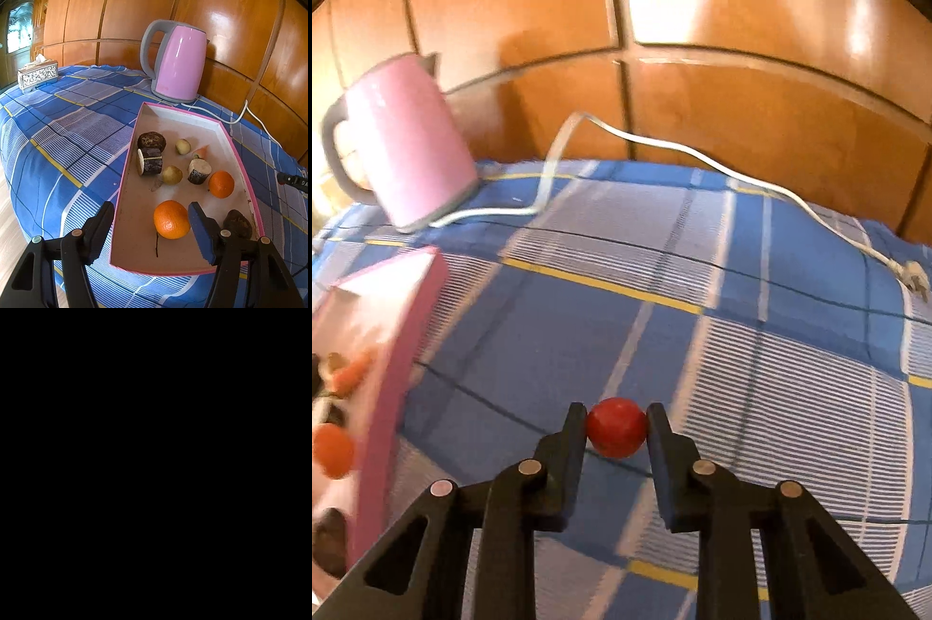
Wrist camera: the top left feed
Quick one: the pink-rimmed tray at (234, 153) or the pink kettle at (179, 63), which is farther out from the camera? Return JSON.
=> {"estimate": "pink kettle"}
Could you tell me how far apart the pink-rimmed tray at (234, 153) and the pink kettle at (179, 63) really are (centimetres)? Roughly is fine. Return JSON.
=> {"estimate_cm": 26}
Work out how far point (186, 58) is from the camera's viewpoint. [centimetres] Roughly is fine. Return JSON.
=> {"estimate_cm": 31}
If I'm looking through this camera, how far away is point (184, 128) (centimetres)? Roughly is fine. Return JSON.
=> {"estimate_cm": 30}
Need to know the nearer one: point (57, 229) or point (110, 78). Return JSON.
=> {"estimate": "point (57, 229)"}
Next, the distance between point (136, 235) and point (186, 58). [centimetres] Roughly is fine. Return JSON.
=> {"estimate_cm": 40}
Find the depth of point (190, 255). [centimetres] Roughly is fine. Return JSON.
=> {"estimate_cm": 13}
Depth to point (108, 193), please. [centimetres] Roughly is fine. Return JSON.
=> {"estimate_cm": 16}
